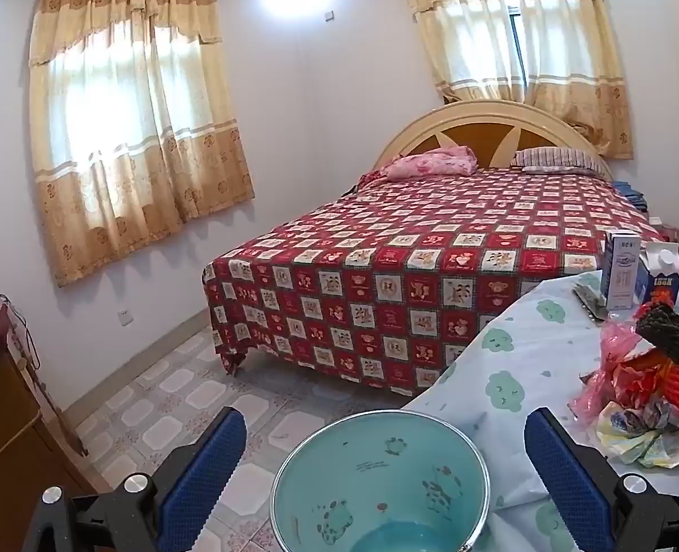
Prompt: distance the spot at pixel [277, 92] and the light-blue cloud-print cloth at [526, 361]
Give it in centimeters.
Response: 299.2

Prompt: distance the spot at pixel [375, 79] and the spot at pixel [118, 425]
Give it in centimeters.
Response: 309.4

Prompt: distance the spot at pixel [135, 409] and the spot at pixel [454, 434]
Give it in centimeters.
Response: 177.9

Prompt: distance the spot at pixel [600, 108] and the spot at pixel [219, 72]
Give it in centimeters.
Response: 273.2

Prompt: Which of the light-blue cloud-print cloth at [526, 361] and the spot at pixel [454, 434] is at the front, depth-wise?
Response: spot at pixel [454, 434]

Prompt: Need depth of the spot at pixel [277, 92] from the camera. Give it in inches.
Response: 106.7

